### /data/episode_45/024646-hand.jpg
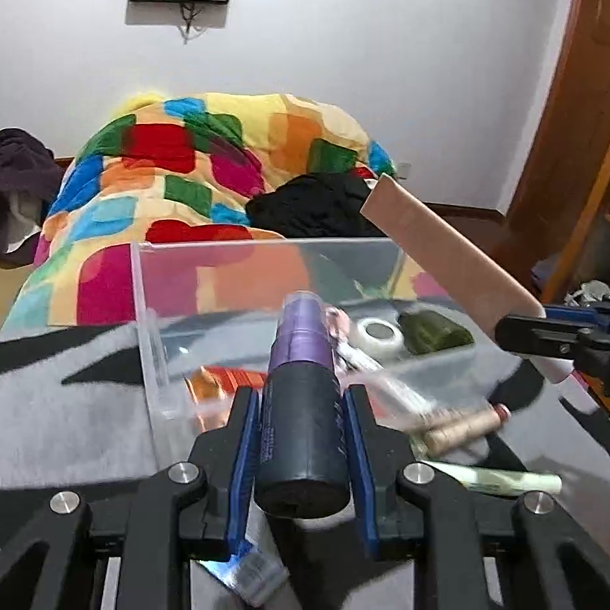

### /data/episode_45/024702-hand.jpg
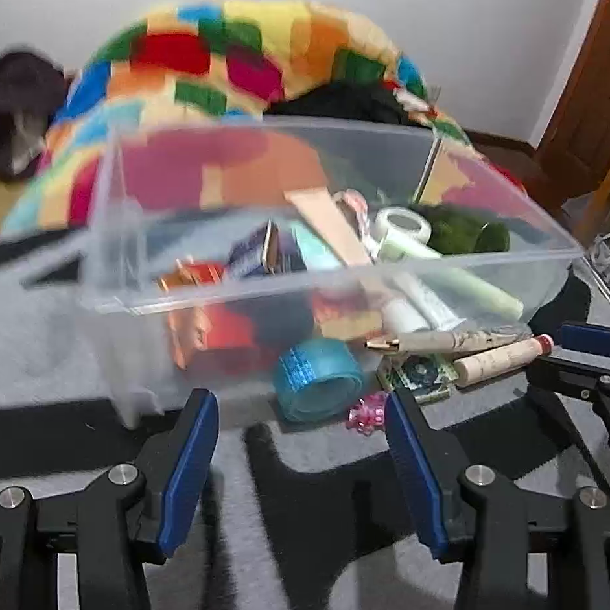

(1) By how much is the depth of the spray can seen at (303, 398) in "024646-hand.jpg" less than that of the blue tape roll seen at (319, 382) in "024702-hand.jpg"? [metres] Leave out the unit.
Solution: 0.050
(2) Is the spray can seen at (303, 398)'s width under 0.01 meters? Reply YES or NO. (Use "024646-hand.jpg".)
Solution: NO
